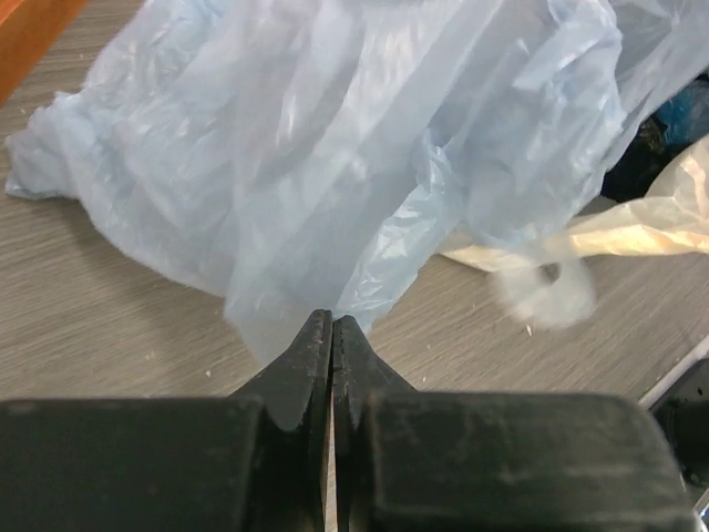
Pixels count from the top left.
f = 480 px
Operator: I need the actual distance from the surface at x=608, y=409 to the surface at x=637, y=143, not the on-screen one.
Robot: 43.4cm
Operator: I need the actual distance from the surface at x=350, y=323 to the surface at x=589, y=244, not the on-screen one.
Robot: 26.4cm
Operator: I need the actual distance from the surface at x=489, y=359 to the surface at x=480, y=336, not the on-screen one.
Robot: 1.8cm
Operator: From where this photo was taken, how far away is the surface at x=633, y=343?
Robot: 43.7cm
Operator: Which of these is closer to the viewer: the surface at x=350, y=323 or the surface at x=608, y=409?
Robot: the surface at x=608, y=409
Operator: I want the one farther from the camera, the surface at x=637, y=143 or the surface at x=589, y=244.
Robot: the surface at x=637, y=143
